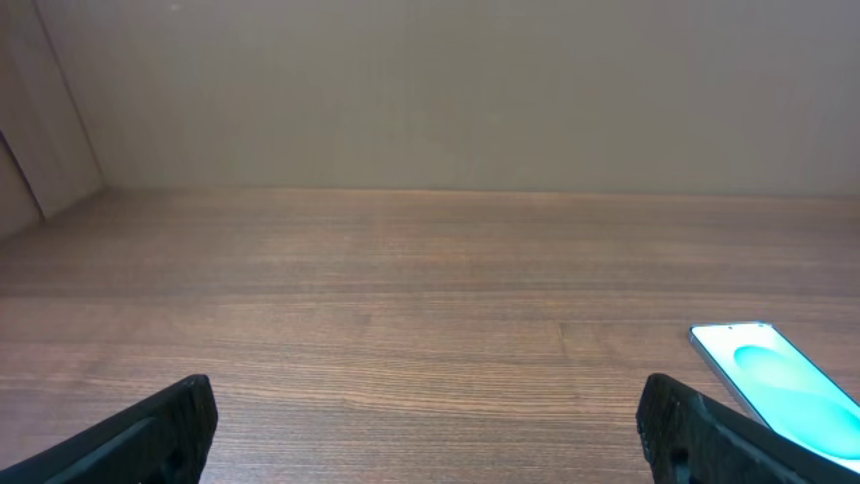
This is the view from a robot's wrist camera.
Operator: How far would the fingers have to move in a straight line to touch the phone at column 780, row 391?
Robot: Roughly 0.323 metres
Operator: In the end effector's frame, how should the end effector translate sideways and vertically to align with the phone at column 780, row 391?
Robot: 0.242 metres right and 0.151 metres down
